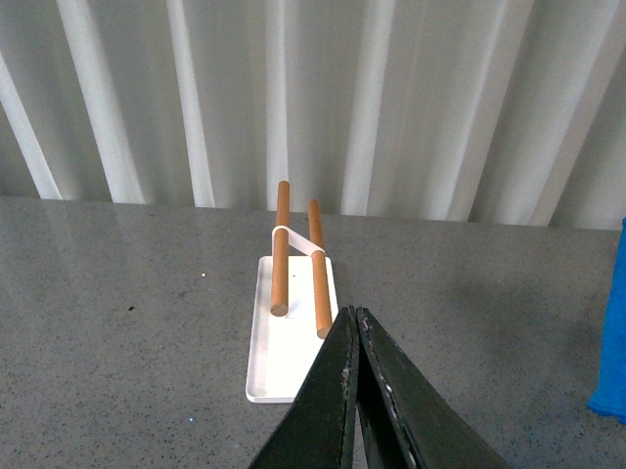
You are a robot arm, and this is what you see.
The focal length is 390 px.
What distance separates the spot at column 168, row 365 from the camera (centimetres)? 42.5 cm
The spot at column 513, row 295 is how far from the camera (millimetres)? 560 mm
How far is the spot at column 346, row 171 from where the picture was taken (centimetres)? 70.2 cm
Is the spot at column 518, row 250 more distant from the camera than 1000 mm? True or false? False
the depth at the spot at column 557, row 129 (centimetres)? 63.2 cm
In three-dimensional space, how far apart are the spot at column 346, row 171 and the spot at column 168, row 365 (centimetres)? 43.9 cm
